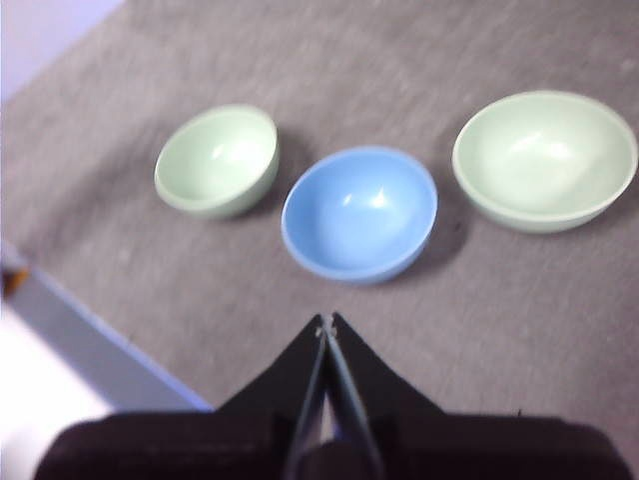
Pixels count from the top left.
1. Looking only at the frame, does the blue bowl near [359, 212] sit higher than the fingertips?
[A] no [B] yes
B
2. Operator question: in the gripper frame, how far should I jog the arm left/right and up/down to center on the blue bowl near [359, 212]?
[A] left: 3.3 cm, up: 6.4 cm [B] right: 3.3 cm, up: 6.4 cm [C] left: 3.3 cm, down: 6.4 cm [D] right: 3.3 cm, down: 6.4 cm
D
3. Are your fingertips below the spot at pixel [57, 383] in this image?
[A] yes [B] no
B
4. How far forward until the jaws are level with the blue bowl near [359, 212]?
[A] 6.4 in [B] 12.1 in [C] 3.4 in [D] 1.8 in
B
